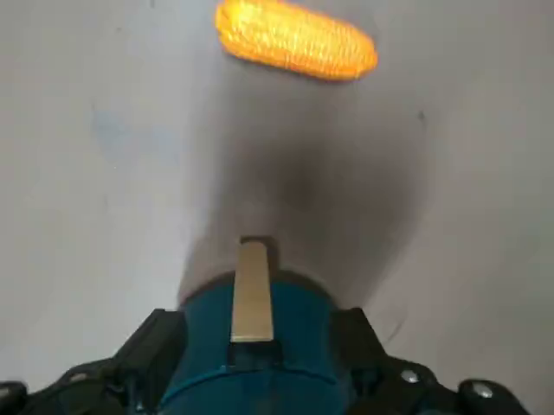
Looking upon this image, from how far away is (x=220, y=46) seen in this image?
285 mm

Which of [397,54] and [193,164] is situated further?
[193,164]

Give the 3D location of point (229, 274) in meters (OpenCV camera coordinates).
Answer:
(-0.061, 0.078, 0.411)

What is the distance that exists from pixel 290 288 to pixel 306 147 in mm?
163

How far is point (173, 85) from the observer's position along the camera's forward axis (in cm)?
29.8

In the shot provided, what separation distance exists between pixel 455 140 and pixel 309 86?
16.4 cm

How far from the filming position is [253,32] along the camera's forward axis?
24.5cm

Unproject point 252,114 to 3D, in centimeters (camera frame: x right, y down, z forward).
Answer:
(-2.6, -9.1, 31.6)

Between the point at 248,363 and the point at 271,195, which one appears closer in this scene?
the point at 248,363

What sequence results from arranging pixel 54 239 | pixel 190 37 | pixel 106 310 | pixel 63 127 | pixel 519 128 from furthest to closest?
pixel 106 310 > pixel 54 239 > pixel 519 128 > pixel 63 127 > pixel 190 37

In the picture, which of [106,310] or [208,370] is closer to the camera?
[208,370]

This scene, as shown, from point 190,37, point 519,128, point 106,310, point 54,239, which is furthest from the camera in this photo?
point 106,310

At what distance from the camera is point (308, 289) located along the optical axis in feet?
1.416

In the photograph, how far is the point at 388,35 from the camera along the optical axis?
11.43 inches

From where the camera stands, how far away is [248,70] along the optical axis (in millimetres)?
297

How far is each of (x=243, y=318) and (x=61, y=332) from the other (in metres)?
0.308

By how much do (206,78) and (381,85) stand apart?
161mm

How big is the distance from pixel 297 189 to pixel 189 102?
138mm

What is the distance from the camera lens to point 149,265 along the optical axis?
1.296 ft

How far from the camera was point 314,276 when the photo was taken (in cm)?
42.2

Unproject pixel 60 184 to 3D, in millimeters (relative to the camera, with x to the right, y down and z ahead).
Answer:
(-223, -27, 337)

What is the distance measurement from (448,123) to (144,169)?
30.9 centimetres

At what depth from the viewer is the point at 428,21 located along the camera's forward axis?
0.942 feet
